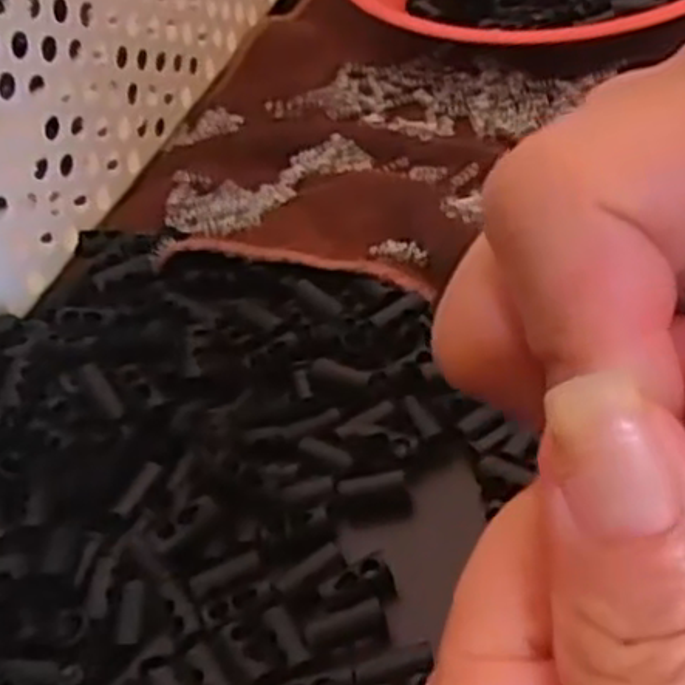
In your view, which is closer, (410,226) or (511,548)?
(511,548)

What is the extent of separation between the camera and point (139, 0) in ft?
1.80

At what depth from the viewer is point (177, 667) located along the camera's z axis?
0.817 feet

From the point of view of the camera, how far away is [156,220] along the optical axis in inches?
15.32

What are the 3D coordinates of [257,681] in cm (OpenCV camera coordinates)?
(-1.9, 7.8, 24.1)

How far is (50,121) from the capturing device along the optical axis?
49.3 centimetres

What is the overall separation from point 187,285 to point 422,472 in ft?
0.35

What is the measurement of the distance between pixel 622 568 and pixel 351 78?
0.35 meters

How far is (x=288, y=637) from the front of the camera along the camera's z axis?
0.812 ft

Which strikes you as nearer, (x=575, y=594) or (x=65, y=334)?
(x=575, y=594)

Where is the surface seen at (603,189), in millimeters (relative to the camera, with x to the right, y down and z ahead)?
(32, -19, 118)

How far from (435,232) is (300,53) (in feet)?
0.55

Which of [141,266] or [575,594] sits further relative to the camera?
[141,266]

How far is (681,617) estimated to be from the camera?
0.364 feet

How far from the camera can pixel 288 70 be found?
17.51 inches

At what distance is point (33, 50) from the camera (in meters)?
0.48

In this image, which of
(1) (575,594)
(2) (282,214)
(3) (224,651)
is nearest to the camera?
(1) (575,594)

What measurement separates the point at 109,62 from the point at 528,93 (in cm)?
23.3

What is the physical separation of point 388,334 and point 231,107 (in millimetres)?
171

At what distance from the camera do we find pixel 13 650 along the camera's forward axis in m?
0.26

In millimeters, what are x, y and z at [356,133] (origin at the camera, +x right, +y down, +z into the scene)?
(7, -81, 394)

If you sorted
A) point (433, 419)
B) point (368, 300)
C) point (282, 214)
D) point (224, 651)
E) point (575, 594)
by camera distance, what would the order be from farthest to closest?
point (282, 214)
point (368, 300)
point (433, 419)
point (224, 651)
point (575, 594)

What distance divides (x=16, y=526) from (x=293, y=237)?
0.401 feet
